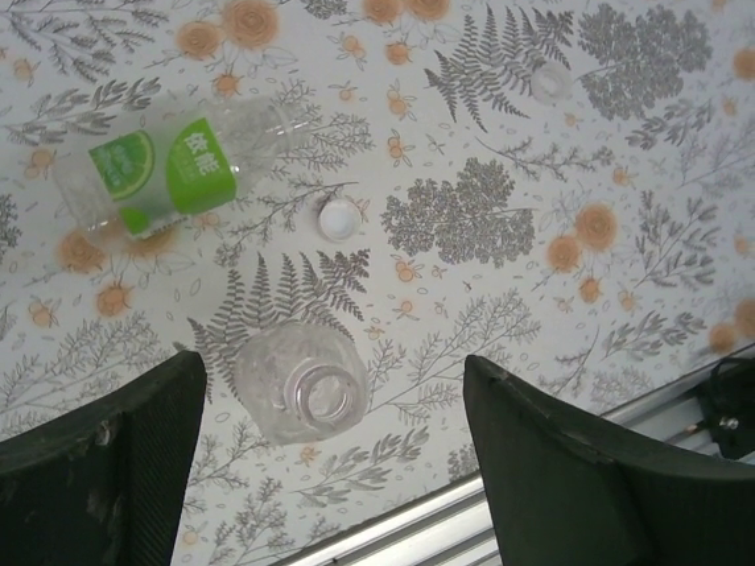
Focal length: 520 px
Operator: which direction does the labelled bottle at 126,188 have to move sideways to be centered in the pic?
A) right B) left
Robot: A
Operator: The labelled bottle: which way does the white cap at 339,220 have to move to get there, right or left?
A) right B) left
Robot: B
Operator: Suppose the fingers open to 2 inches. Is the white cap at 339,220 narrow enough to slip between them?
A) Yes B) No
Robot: A
